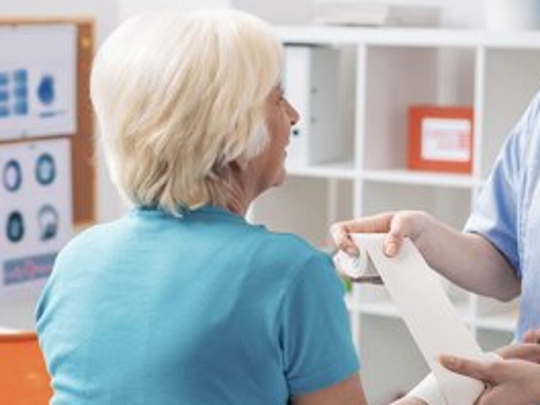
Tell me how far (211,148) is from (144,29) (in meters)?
0.15

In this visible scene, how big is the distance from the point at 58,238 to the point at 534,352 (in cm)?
232

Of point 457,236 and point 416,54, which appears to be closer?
point 457,236

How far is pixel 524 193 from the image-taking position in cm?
219

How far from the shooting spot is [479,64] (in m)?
3.71

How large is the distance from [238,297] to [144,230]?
0.48ft

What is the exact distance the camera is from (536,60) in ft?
12.8

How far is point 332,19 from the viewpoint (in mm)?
4009

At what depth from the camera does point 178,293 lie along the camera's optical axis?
1626mm

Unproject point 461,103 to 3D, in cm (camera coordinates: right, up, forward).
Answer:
(49, 26, 417)

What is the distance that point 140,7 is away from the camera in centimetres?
424

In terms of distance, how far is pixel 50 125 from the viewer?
4.09 metres

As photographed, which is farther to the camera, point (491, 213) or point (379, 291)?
point (379, 291)

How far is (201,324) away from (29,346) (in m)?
1.18

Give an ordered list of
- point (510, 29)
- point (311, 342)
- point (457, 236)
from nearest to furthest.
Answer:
1. point (311, 342)
2. point (457, 236)
3. point (510, 29)

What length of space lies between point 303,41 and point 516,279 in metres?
1.76

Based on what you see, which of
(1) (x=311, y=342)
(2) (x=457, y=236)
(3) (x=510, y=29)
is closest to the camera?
(1) (x=311, y=342)

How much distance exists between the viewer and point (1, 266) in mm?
3968

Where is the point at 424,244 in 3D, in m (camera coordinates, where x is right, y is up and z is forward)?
(0.21, -0.06, 2.21)

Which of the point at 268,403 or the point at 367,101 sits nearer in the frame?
the point at 268,403

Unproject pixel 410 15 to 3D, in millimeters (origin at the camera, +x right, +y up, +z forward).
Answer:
(348, 465, 4010)

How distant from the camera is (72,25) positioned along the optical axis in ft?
13.6

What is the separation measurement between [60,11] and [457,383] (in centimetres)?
246
